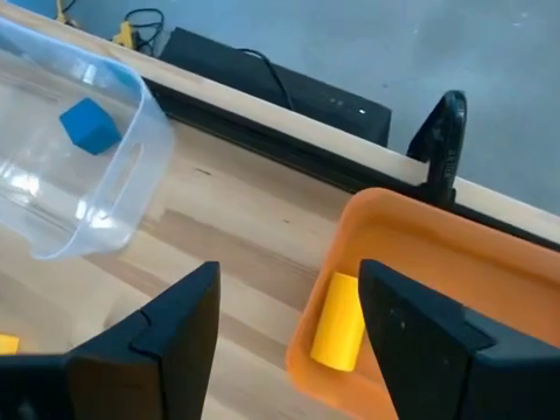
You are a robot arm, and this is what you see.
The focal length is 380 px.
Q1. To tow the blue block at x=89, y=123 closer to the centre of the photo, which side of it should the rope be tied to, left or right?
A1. Right.

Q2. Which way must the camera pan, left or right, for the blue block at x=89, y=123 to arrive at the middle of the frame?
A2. Left.

